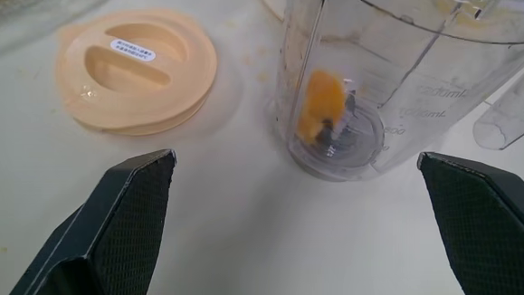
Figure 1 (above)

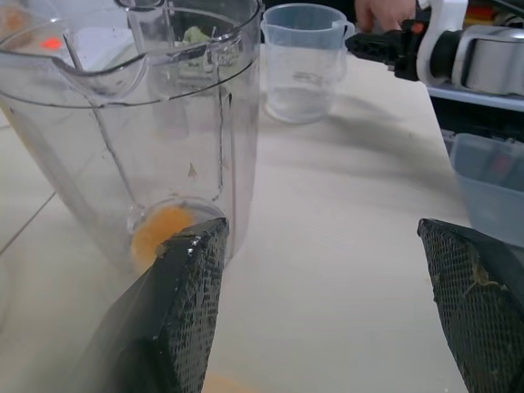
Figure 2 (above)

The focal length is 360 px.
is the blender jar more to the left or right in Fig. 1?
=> right
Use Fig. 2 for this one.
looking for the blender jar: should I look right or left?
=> left
